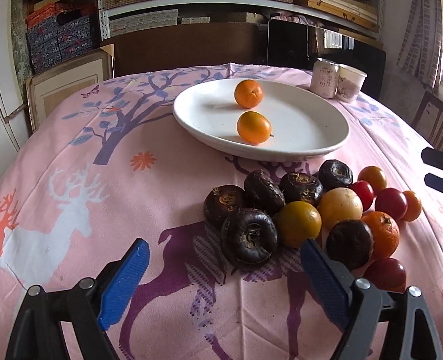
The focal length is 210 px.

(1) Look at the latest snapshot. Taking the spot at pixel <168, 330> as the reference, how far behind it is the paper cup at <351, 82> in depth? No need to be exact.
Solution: Estimated 26 cm.
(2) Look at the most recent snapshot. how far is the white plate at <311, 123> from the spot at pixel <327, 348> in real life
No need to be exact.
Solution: Around 30 cm.
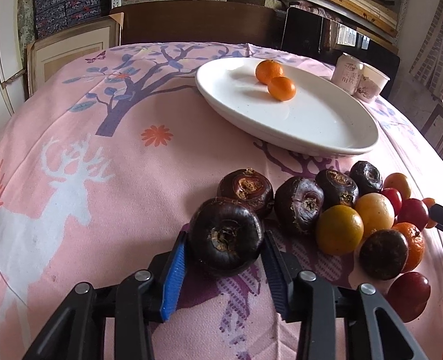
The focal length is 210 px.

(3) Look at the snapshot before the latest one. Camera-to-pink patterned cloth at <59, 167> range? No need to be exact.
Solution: The depth is 22 cm.
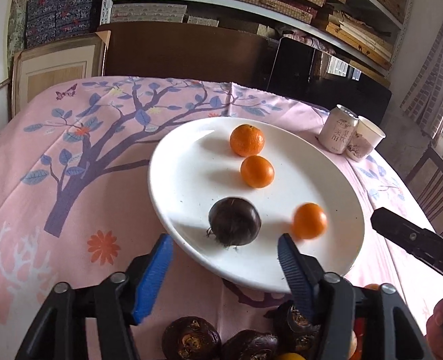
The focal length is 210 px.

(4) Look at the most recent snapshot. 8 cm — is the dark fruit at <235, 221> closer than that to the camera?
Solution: No
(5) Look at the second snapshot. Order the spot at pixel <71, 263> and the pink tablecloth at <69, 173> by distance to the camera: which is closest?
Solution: The nearer one is the spot at pixel <71, 263>.
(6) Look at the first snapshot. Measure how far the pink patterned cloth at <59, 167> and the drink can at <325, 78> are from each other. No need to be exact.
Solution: approx 53 cm
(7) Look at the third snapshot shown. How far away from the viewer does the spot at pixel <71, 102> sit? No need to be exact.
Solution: 32 cm, roughly.
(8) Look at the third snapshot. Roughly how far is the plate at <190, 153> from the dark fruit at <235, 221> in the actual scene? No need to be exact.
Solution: About 12 cm, straight-line.
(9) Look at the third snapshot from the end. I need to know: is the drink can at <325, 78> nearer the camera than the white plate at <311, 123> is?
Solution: No
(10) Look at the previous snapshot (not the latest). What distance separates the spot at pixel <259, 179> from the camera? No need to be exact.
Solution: I'd estimate 15 cm.
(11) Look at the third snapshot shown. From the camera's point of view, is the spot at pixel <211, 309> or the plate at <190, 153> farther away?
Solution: My answer is the plate at <190, 153>.
